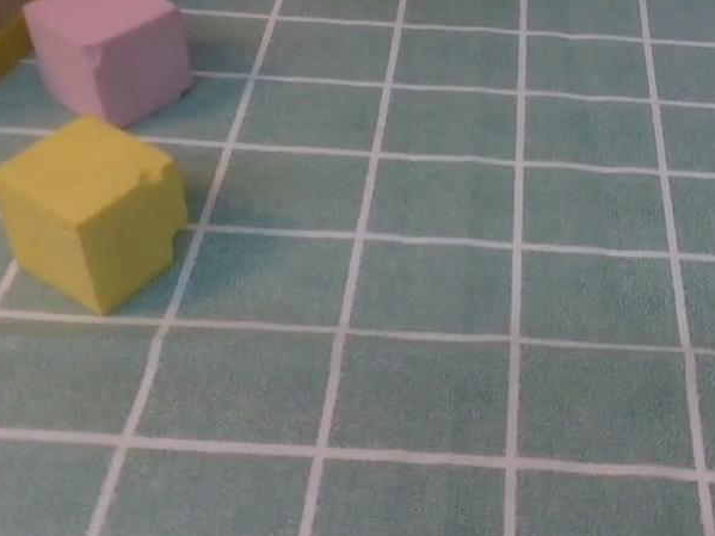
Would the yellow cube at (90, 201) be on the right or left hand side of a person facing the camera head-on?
right
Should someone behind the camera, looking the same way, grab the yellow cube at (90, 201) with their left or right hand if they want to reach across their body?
right
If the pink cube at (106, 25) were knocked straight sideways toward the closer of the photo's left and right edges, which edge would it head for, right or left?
left
